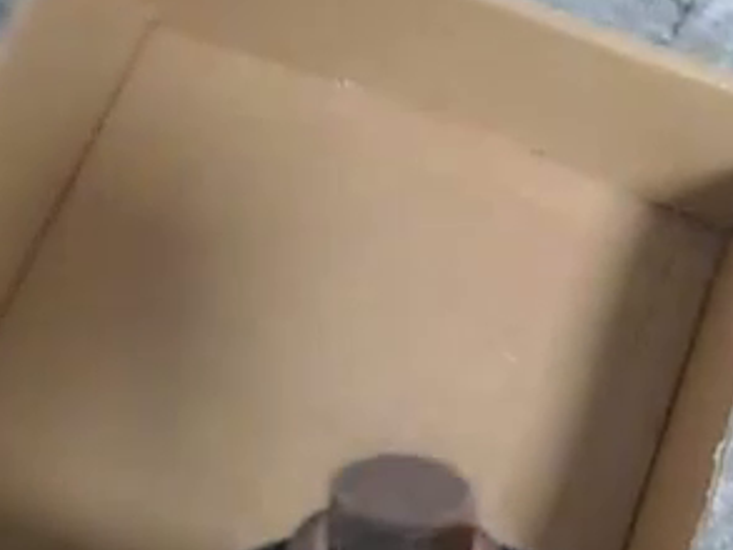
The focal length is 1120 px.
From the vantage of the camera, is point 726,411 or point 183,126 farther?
point 183,126

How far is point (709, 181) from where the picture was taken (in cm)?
25.8

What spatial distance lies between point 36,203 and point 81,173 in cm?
1.8

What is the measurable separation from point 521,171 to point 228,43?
0.078 meters

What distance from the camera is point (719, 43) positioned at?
291mm

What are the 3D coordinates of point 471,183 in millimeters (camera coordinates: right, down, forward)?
(25, -22, 274)

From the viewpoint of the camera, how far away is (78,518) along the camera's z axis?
0.809 ft

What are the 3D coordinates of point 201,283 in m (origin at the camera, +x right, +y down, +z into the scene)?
(-0.038, 0.002, 0.266)

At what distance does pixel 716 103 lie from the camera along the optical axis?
230 millimetres

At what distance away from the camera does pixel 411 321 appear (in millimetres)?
262

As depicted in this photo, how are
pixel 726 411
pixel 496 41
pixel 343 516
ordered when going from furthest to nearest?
pixel 496 41
pixel 726 411
pixel 343 516

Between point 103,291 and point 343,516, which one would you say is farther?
point 103,291

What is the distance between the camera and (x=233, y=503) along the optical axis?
0.811 ft

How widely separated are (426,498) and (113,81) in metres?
0.196

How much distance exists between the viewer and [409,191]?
27.3 centimetres

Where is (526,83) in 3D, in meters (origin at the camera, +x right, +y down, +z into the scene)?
(0.035, -0.042, 0.249)

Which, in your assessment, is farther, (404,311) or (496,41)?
(404,311)

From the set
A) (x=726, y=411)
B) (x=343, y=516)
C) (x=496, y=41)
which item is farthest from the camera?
(x=496, y=41)

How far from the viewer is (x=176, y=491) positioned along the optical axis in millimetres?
249

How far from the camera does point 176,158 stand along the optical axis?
0.910 ft

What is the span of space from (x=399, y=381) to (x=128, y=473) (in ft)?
0.207

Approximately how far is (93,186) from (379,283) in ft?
0.234

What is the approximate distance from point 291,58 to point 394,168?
0.036 m
